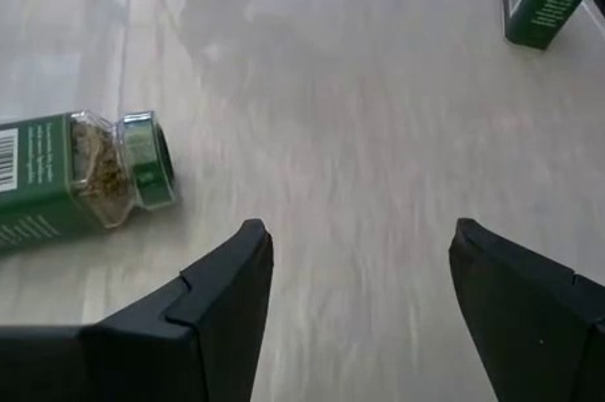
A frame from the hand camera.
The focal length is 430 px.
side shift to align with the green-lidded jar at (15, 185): left by 12.8 cm
